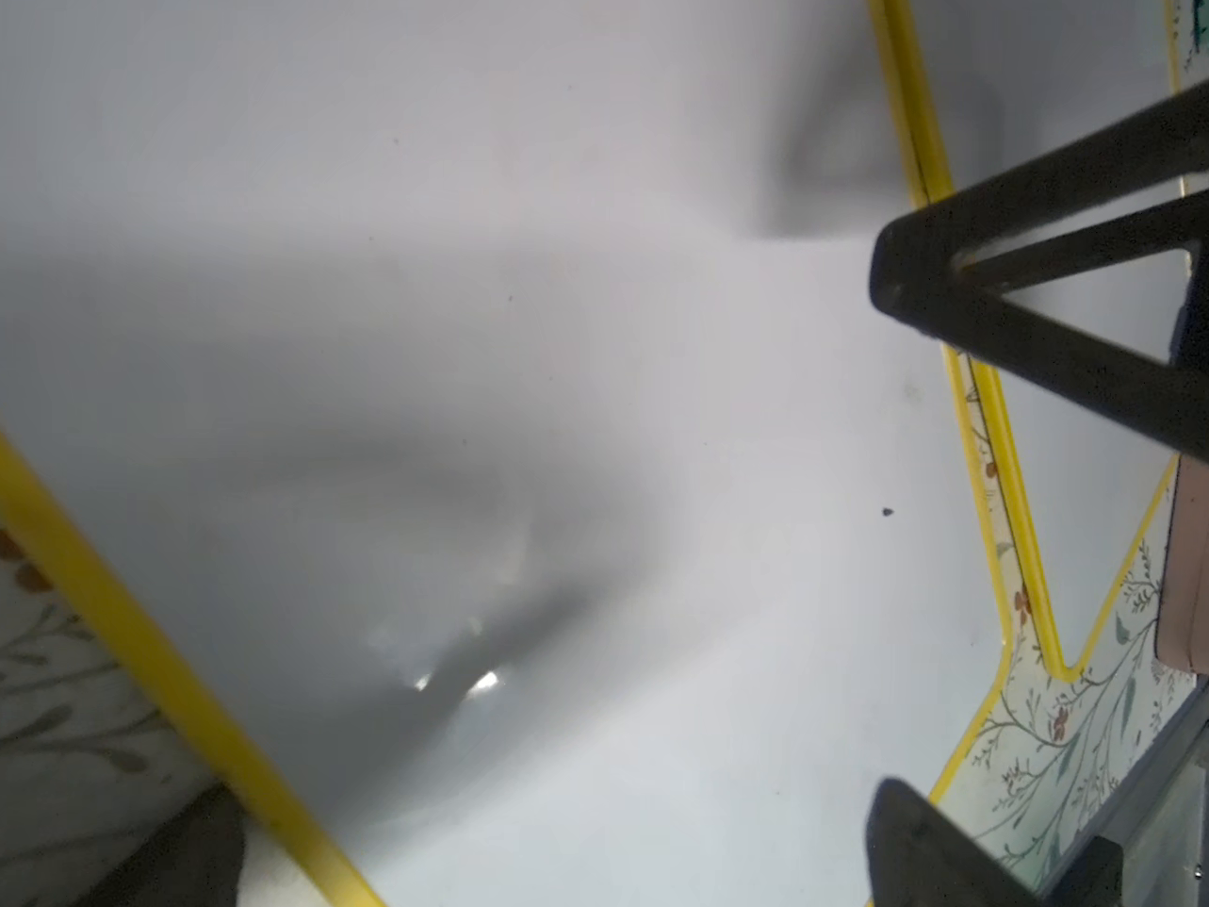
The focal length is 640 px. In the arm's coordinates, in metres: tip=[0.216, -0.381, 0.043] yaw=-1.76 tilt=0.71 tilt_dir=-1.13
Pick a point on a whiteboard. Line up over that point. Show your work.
Whiteboard: at (370, 213)
Spot straight below the gripper: (460, 733)
Gap right in the image ≈ -0.017 m
Gap up in the image ≈ 0.084 m
Image right, in the arm's axes = (cos(yaw), sin(yaw)) = (cos(-1.76), sin(-1.76)) = (-0.188, -0.982)
Image up, in the arm's axes = (-sin(yaw), cos(yaw)) = (0.982, -0.188)
Move = gap right × image right + gap up × image up = -0.017 × (-0.188, -0.982) + 0.084 × (0.982, -0.188) = (0.086, 0.001) m
Goal = tip + move = (0.216, -0.381) + (0.086, 0.001) = (0.302, -0.380) m
Length of the move = √(0.086² + 0.001²) = 0.086 m
Lined up before moving (within 0.02 m)? 0.086 ≥ 0.02, so no
